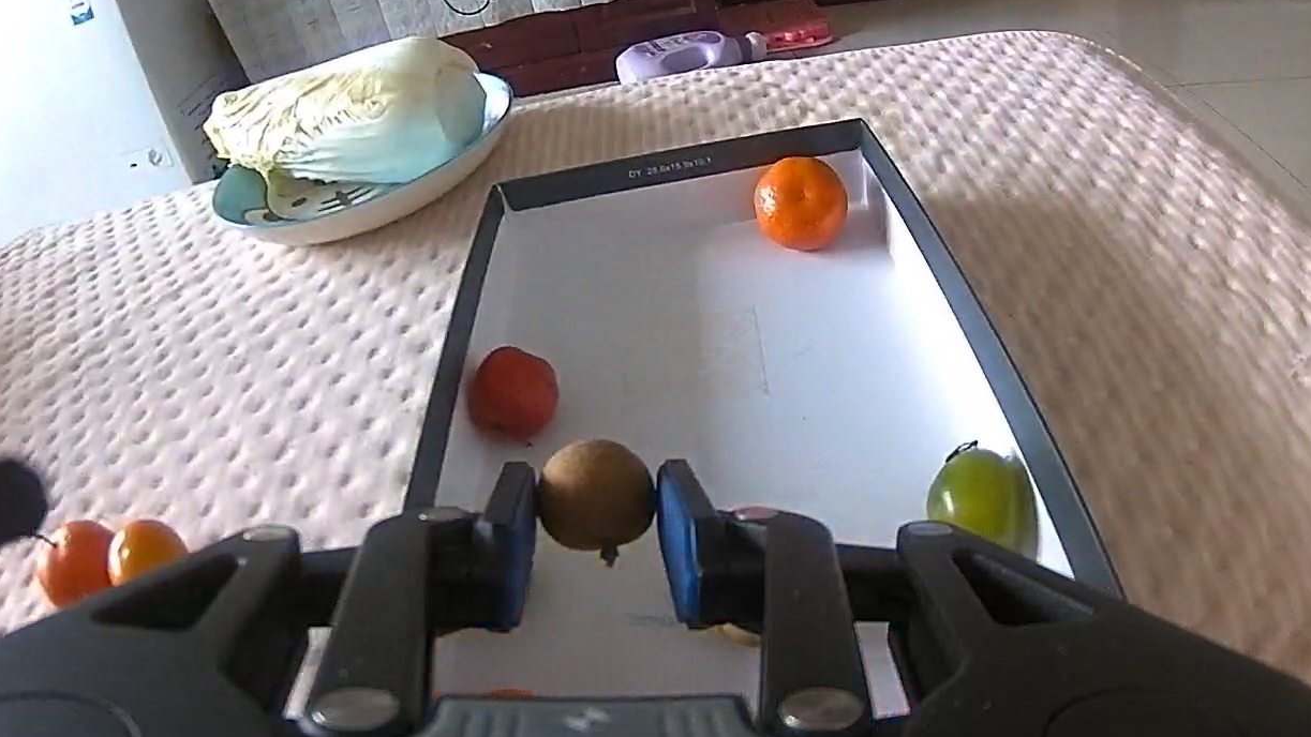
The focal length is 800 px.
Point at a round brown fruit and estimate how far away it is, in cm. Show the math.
Pixel: (595, 509)
Edges: (596, 439), (596, 552)
Span in the image = 552 - 439 = 113 px
Physical span ≈ 1.8 cm
Distance = focal length · physical span / span in the image = 800 · 1.8 / 113 = 12.7 cm
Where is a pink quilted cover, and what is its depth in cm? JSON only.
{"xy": [204, 335], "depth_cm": 39.5}
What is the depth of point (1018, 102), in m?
0.405
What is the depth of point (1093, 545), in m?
0.149
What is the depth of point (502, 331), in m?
0.319
